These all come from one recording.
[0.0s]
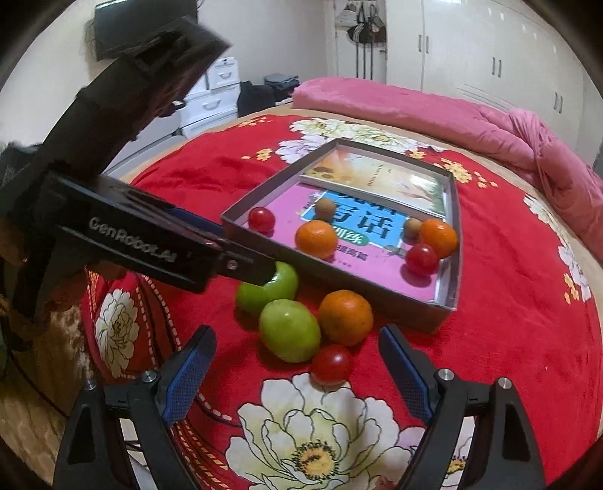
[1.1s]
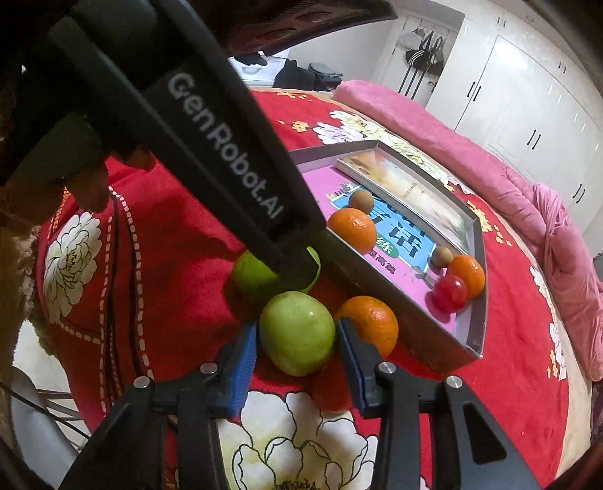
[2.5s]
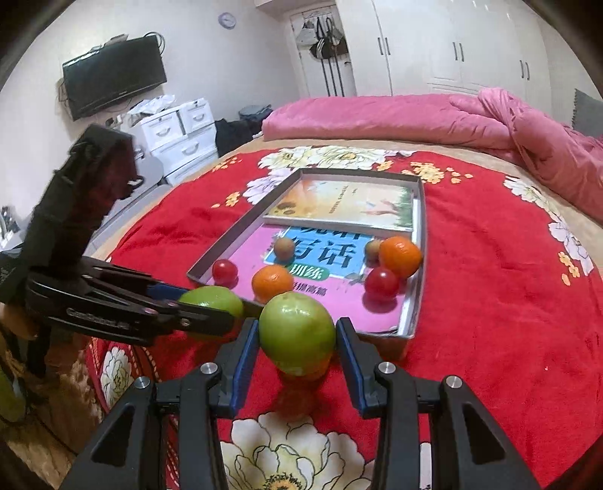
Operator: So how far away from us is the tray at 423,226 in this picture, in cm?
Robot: About 23.7 cm.
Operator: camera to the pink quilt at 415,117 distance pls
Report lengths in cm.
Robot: About 55.4 cm.
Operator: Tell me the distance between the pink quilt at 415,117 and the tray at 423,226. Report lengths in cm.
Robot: About 57.0 cm.
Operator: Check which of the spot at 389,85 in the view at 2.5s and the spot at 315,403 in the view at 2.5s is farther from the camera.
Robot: The spot at 389,85 in the view at 2.5s.
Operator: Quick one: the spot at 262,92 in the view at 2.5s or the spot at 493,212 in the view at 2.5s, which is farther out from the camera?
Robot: The spot at 262,92 in the view at 2.5s.
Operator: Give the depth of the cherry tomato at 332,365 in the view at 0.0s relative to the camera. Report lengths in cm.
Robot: About 14.5 cm.
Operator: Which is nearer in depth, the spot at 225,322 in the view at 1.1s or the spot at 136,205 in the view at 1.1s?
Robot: The spot at 225,322 in the view at 1.1s.
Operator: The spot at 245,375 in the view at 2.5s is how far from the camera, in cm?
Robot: About 8.2 cm.
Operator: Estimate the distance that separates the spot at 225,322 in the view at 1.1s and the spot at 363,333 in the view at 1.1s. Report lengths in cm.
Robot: About 7.8 cm.
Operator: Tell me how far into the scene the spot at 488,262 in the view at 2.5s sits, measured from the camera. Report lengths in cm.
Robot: About 19.9 cm.
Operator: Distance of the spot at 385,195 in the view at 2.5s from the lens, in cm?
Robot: About 33.4 cm.
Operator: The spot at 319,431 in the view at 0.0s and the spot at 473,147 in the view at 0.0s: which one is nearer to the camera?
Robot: The spot at 319,431 in the view at 0.0s.
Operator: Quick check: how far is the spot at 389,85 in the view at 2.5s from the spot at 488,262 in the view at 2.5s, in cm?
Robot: About 263.6 cm.
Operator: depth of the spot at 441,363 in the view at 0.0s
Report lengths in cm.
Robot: About 14.1 cm.
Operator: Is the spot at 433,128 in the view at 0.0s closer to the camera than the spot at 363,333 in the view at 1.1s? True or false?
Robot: False.
